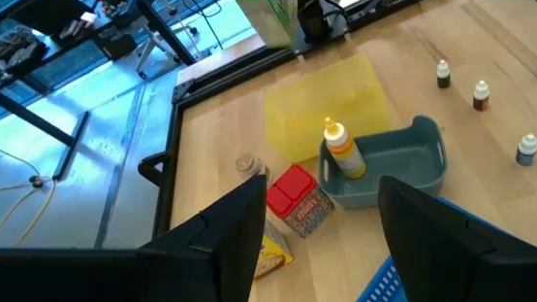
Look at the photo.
If the teal tray at [404, 155] must leave the photo by the nearest side, which way does it travel, right or left?
right
To hide the part of the bright blue slotted basket at [381, 290], which half of the photo should you cover, the left or right?
right
